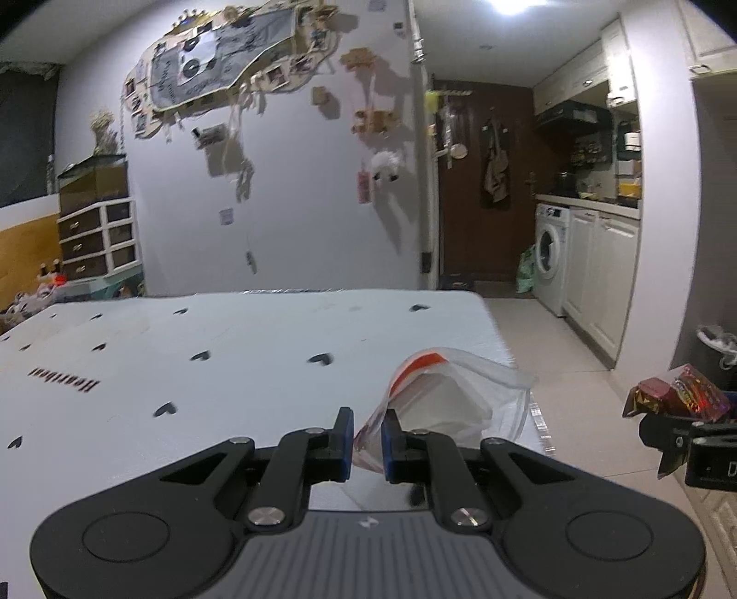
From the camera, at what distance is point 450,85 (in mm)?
2439

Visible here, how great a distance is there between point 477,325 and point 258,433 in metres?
0.31

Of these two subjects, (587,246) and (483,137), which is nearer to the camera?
(587,246)

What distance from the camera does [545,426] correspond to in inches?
51.36

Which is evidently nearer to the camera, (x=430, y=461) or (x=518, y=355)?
(x=430, y=461)

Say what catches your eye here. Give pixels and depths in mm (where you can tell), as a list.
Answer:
- desk (184, 368): 379 mm
- clear plastic bag (441, 400)

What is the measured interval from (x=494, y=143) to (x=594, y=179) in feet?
3.13

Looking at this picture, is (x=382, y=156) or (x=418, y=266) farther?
(x=418, y=266)

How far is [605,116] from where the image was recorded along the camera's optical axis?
5.653ft

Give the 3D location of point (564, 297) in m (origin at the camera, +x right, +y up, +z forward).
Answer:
(1.457, 0.293, 2.231)

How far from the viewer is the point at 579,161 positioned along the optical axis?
2.34 meters

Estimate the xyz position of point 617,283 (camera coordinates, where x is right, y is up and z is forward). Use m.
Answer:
(1.347, 0.290, 1.476)

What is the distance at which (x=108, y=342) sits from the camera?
464mm

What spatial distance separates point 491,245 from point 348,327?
289.0cm

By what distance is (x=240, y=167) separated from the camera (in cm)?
102.9

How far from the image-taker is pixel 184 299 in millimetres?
639

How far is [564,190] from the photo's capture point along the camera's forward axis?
2.32 meters

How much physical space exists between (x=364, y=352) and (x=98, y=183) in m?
1.31
